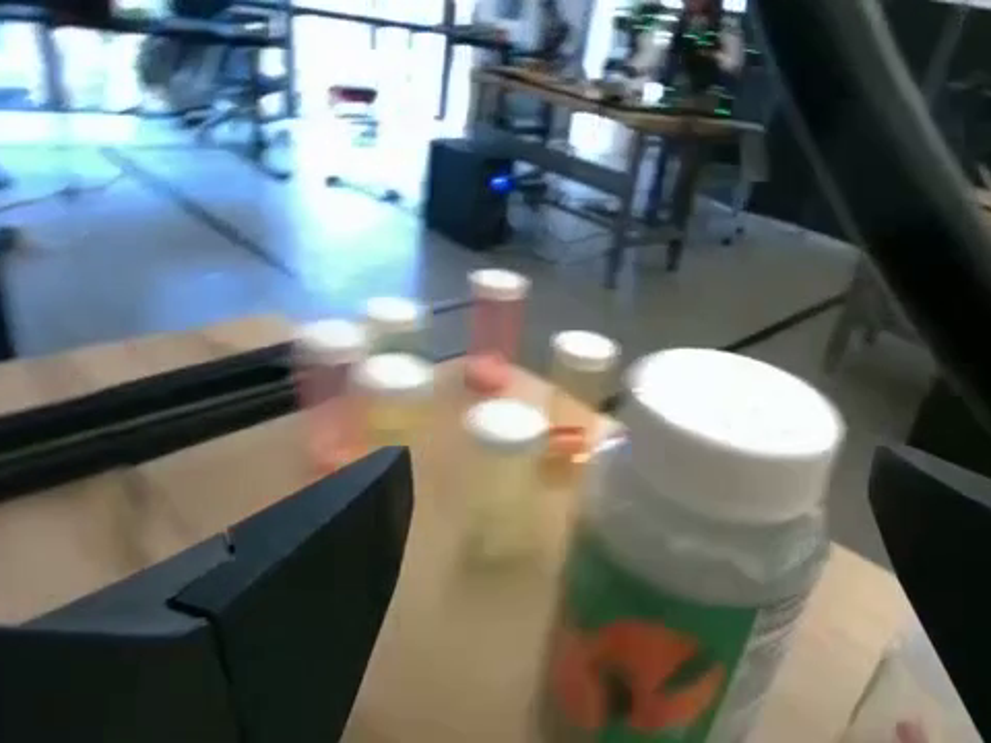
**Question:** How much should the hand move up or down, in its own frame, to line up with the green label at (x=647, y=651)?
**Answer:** down by 2.2 in

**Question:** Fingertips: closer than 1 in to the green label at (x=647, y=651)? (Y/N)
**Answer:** N

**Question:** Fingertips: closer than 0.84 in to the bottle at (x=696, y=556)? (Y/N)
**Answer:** N

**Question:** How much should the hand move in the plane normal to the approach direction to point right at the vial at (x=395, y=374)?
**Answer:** left by 3.3 in, down by 1.3 in

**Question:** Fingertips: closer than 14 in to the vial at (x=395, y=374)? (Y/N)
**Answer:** Y

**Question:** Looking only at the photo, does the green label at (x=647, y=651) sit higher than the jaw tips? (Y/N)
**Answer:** N

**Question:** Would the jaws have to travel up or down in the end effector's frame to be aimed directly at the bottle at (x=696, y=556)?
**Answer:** down

